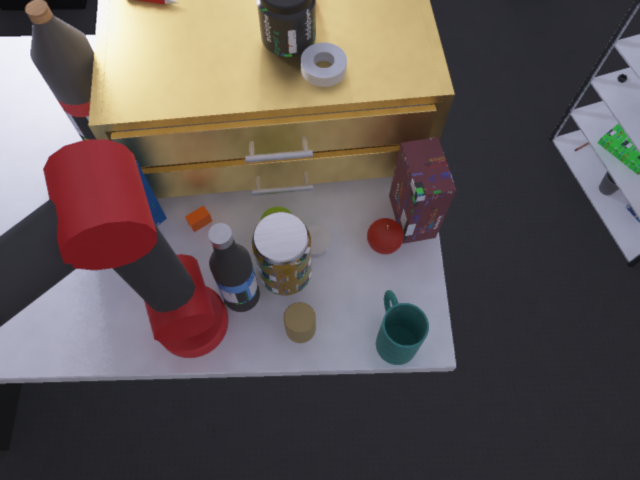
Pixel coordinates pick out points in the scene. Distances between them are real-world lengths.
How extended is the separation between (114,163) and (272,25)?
1.273 ft

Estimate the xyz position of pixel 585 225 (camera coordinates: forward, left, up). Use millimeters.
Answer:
(2036, -955, 52)

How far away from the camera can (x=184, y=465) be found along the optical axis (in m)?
1.687

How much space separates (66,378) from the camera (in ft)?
2.891

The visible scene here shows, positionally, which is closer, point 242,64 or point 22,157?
point 242,64

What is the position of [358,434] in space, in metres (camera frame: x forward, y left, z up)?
(1.726, -0.117, -0.593)

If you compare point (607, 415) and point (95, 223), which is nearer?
point (95, 223)

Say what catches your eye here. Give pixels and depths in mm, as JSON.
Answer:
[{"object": "block", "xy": [198, 218], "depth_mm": 966}]

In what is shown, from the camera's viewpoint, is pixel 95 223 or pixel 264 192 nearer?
pixel 95 223

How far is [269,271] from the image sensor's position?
0.845m

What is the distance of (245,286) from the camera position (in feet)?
2.738

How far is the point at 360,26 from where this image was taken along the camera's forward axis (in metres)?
0.899

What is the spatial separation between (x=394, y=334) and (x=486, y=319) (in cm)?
107.9

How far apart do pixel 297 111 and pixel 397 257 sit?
0.996 ft

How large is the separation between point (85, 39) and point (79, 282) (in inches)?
15.26

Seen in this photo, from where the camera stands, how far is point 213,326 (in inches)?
34.49

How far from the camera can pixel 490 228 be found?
79.90 inches

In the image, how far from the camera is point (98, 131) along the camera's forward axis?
2.716 ft
